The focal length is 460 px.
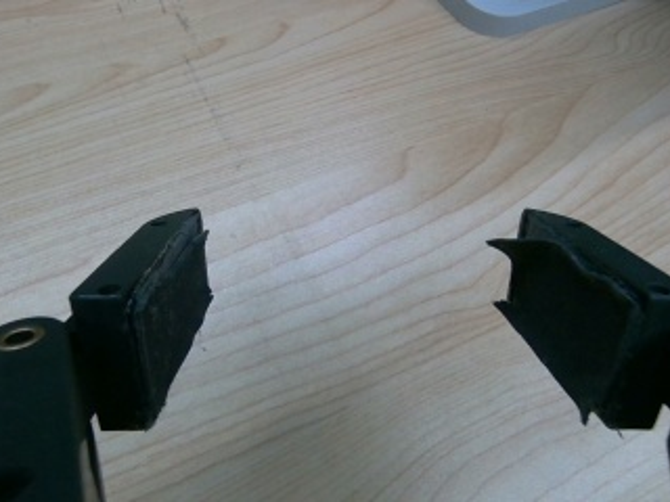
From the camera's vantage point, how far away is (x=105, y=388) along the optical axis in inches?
2.98

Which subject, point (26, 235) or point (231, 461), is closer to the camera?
point (231, 461)

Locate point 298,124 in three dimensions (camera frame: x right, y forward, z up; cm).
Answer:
(-1.6, 20.1, 5.6)

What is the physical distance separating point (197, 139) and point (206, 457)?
125mm

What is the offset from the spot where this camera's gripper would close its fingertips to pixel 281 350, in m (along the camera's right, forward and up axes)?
(-0.021, 0.045, -0.038)

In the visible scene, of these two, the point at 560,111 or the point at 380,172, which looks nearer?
the point at 380,172

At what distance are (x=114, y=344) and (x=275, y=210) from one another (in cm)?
11.1

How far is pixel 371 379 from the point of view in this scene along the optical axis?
151 mm

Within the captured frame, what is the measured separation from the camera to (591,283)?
0.081m

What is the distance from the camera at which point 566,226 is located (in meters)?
0.095

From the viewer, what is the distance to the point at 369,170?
0.192m

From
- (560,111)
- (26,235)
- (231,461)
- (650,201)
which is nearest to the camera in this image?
(231,461)

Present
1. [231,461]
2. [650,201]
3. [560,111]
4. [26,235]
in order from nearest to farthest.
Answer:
1. [231,461]
2. [26,235]
3. [650,201]
4. [560,111]

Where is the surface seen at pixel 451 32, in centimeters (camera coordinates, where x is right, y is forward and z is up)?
(6.1, 24.0, 11.6)

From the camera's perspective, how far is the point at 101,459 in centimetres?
13.3

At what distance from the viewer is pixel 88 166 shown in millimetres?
181

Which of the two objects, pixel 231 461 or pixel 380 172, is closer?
pixel 231 461

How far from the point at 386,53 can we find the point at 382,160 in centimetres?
6.9

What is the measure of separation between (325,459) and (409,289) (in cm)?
6.5

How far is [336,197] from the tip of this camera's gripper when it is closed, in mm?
78

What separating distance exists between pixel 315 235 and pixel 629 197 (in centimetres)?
13.8

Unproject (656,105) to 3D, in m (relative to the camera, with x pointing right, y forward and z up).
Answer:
(0.160, 0.227, 0.073)

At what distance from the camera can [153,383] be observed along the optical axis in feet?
0.257

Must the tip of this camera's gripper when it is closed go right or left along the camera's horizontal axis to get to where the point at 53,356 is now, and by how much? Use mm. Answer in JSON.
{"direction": "left", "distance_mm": 44}

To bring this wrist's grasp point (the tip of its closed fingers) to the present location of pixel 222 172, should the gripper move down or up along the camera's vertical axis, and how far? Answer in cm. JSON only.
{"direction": "up", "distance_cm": 2.8}

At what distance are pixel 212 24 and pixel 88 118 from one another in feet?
0.263

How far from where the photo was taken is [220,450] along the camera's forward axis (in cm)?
13.7
